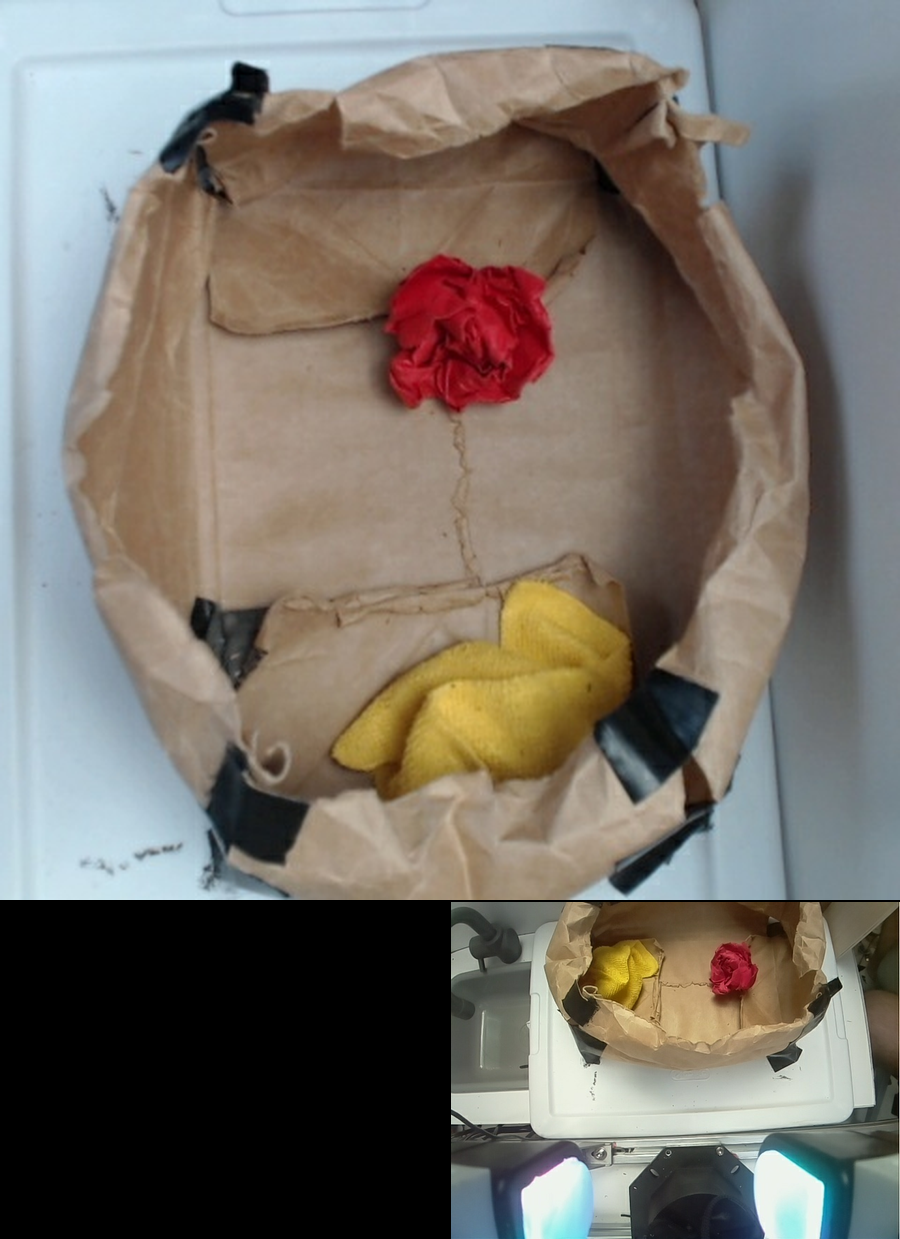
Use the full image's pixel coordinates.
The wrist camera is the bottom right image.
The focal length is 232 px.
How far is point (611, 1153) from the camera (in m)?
0.280
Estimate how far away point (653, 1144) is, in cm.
28.4
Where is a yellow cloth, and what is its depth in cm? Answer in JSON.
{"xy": [621, 971], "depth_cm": 25.5}
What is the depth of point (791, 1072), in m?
0.287
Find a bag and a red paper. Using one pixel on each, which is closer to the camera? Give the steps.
Bag: at (682, 1042), depth ≈ 16.4 cm
Red paper: at (733, 969), depth ≈ 25.7 cm
Comparison: 16.4 < 25.7
Closer: bag
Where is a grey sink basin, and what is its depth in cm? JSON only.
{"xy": [486, 1036], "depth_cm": 32.5}
